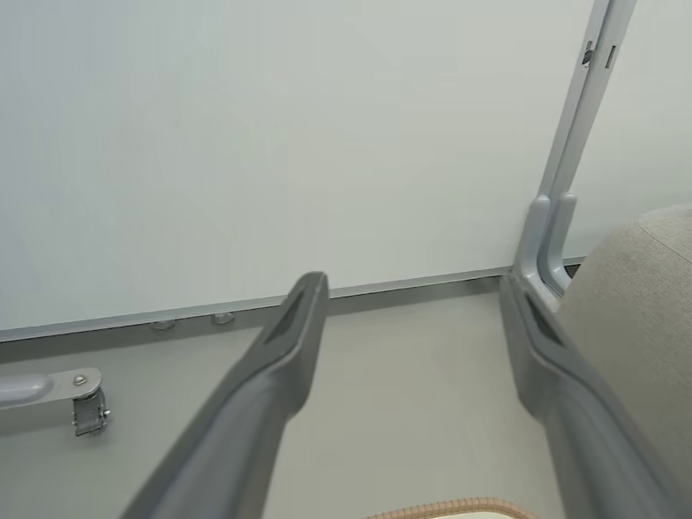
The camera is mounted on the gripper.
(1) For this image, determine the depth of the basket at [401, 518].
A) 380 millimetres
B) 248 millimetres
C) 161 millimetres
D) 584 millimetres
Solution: A)
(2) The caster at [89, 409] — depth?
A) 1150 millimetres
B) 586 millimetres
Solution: B)
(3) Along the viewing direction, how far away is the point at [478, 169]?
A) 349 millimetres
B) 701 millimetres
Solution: B)
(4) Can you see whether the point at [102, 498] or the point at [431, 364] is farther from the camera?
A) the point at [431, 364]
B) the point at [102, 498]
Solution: A)
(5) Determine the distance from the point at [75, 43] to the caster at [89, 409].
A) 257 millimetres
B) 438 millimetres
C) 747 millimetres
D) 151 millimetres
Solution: B)
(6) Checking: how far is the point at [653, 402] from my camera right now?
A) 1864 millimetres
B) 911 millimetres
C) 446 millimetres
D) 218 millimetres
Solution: C)
